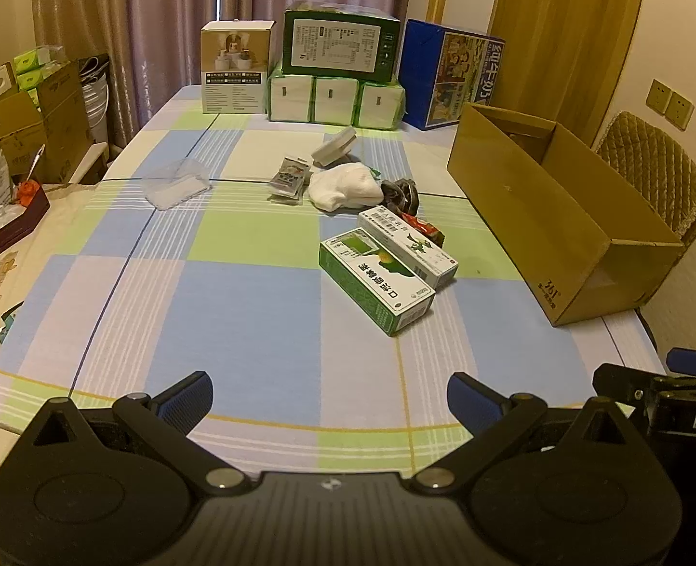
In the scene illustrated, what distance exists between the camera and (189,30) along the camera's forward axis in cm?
119.0

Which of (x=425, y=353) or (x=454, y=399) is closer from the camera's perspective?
(x=454, y=399)

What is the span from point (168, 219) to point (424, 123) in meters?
0.528

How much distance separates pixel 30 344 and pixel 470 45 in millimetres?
869

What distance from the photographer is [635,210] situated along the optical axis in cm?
40.5

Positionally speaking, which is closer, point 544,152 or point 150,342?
point 150,342

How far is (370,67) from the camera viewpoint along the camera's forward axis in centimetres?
56.8

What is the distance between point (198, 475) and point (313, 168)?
514 mm

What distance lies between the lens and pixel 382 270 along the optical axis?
0.347 meters

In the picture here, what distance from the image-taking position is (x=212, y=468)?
0.061m

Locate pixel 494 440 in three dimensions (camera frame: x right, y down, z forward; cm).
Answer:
(3.4, 3.6, 7.2)

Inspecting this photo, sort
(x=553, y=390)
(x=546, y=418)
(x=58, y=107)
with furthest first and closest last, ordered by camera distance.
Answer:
(x=58, y=107) → (x=553, y=390) → (x=546, y=418)

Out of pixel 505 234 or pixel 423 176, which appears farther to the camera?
pixel 423 176

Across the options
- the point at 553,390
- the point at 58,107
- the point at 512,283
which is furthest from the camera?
the point at 58,107

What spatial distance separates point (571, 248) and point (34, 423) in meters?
0.422

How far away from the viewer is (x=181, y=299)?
32.7cm

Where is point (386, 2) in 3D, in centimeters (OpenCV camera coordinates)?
(18.4, -122.6, 121.9)

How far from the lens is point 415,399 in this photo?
11.43 inches

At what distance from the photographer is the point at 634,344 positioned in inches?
14.35

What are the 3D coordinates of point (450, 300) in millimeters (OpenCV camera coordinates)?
(111, 18, 377)

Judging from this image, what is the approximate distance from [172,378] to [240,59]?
577 mm

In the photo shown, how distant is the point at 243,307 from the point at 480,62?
28.76 inches

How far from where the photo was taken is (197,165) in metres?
0.501
